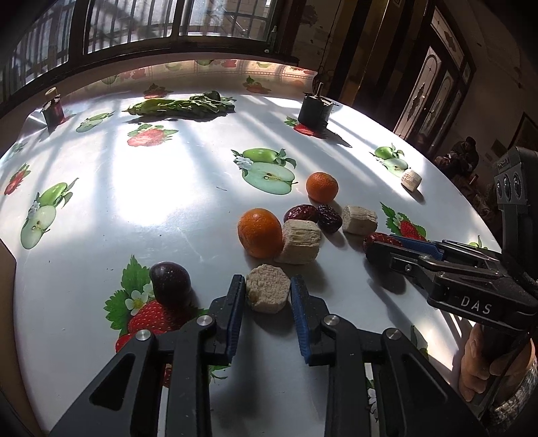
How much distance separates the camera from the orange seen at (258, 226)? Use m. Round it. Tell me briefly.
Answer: Depth: 0.13 m.
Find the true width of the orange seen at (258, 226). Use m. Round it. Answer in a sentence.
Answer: I'd say 0.03 m.
